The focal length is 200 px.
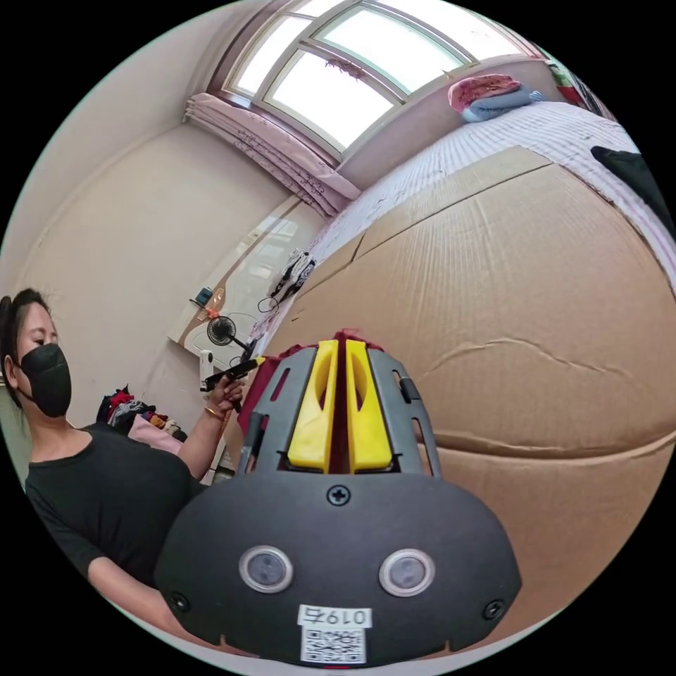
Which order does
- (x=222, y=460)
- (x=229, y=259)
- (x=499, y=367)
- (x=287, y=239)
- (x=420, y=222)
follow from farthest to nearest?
(x=287, y=239)
(x=229, y=259)
(x=222, y=460)
(x=420, y=222)
(x=499, y=367)

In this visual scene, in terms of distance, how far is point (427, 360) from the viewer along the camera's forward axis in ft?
0.991

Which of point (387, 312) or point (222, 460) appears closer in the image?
point (387, 312)

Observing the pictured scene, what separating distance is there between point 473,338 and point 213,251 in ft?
9.217

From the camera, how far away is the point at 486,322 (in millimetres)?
250

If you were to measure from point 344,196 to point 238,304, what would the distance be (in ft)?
7.680

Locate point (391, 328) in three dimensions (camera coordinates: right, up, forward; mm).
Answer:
(116, 28, 421)

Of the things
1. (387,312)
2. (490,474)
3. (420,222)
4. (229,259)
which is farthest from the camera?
(229,259)

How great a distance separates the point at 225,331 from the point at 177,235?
1.669 m

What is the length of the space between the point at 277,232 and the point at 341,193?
1203mm

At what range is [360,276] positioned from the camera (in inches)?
29.13

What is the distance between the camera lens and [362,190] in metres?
2.562

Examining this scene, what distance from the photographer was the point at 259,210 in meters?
2.498

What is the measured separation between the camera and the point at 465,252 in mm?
360

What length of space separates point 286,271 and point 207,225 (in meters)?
1.653

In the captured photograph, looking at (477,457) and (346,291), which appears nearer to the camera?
(477,457)

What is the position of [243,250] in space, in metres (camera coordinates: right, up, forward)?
(-1.227, 1.186, 2.250)

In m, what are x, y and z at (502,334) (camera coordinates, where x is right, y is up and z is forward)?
(0.229, 0.010, 0.219)

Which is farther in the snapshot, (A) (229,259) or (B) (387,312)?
(A) (229,259)

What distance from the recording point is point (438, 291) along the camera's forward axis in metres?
0.367

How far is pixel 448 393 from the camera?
24.2 cm

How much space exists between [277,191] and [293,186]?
0.303 meters

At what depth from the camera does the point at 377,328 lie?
457 millimetres
